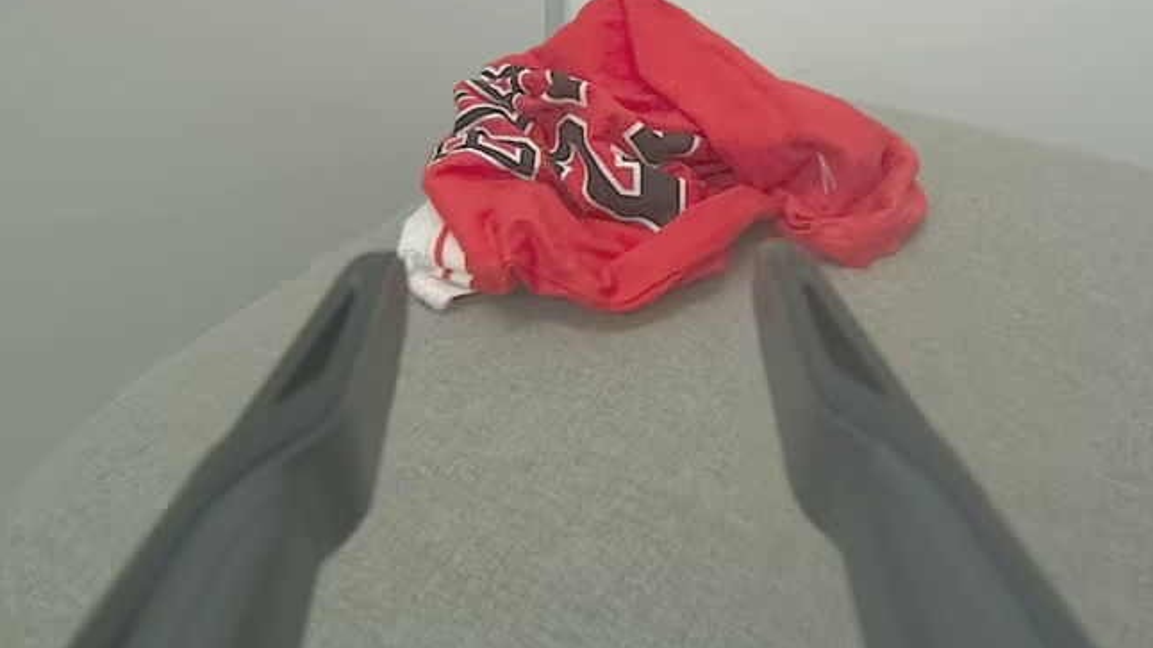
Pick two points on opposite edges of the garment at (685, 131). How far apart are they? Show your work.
Actual size ≈ 19.1 cm
Opposite edges: (426, 181), (845, 101)
Size in the image = √((845 − 426)² + (181 − 101)²) = 427 px
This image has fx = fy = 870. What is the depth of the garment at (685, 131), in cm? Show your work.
Distance from the camera = focal length × actual size / size in the image = 870 × 19.1 / 427 = 38.9 cm
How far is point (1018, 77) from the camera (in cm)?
70.6
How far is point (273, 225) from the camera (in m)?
0.73
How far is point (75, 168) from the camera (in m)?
0.58
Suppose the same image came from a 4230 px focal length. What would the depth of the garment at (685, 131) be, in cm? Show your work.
Distance from the camera = focal length × actual size / size in the image = 4230 × 19.1 / 427 = 189.2 cm
